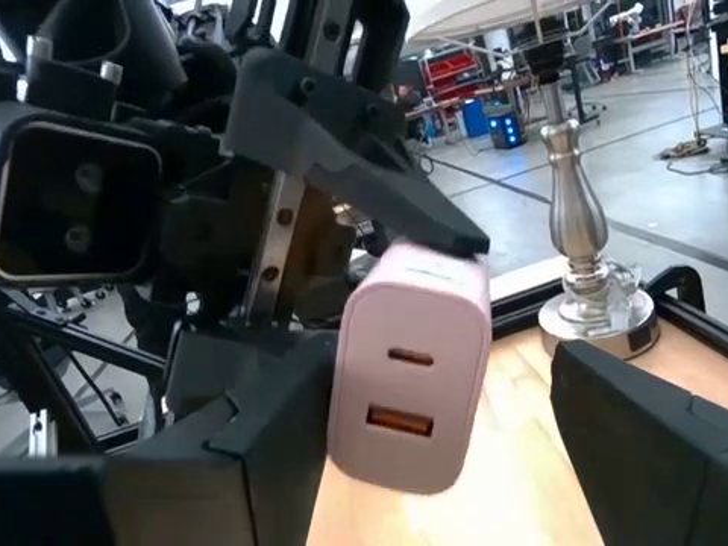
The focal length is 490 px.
How far does the camera sit from the spot at 305,408? (Unit: centimeters) about 8.2 cm
Give me the range from the camera to the spot at 467,349. (Unit: centimeters) about 8.1 cm
Compute the depth difference, the spot at 304,134 minus the spot at 366,364. (Unit: centimeters) about 4.6 cm
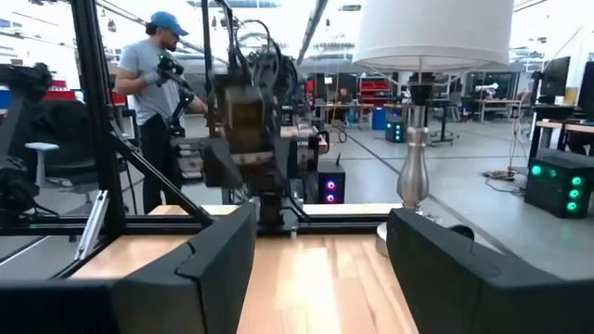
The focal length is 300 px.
How far does the camera sit from the spot at 58,214? (Unit: centimeters) about 74.8 cm
Give me the range from the camera to the spot at 423,256. (Unit: centimeters) about 8.0 cm
Compute the depth difference, the spot at 356,243 minus the spot at 261,134. (Unit: centimeters) about 26.2 cm
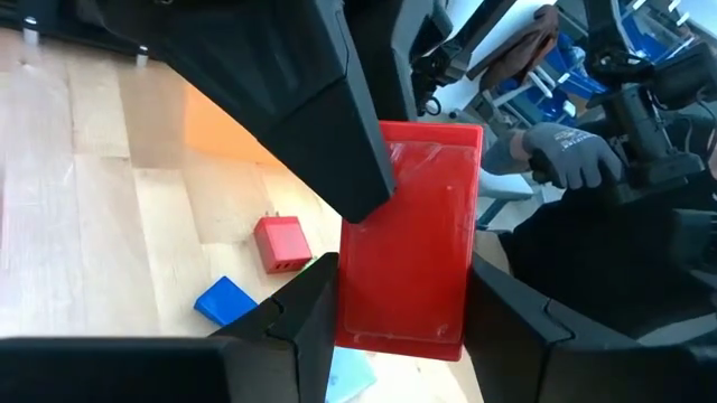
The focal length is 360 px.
How far does the camera sit from the spot at 317,16? (Unit: centimeters) about 7.4 cm
Give me the range from the camera to the spot at 49,168. (Unit: centimeters) about 32.6 cm
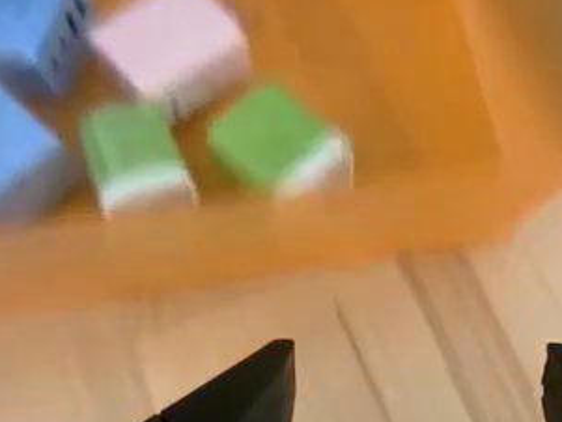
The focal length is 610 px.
How far does the camera sit from the spot at 508,114? (Unit: centimeters) about 23.1 cm
Give me the range from the camera to the spot at 47,236. (Unit: centimeters) about 15.5 cm
